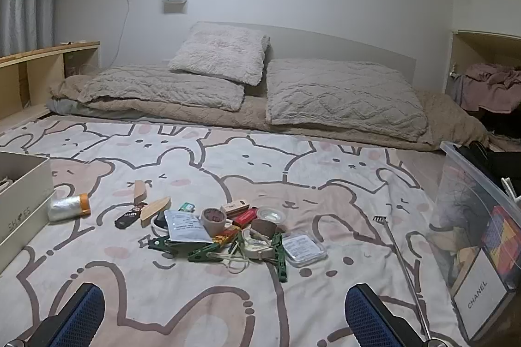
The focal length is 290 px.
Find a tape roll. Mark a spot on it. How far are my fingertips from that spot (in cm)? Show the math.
Where the fingertips would meet: pixel (228, 282), depth: about 12.9 cm
Tape roll: pixel (215, 217), depth: about 49.0 cm
Ahead = object depth - fingertip depth = 49.0 - 12.9 = 36.1 cm
Right of the fingertips: about -2.0 cm
Down from the fingertips: about -1.4 cm
Total distance = sqrt(ahead^2 + right^2 + down^2) = sqrt(36.1^2 + (-2.0)^2 + (-1.4)^2) = 36.2 cm
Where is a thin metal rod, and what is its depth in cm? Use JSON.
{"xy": [404, 270], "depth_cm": 40.3}
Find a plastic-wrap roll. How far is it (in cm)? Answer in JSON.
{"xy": [69, 207], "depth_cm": 48.5}
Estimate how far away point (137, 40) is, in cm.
128.9
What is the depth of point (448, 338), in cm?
27.6
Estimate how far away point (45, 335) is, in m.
0.069
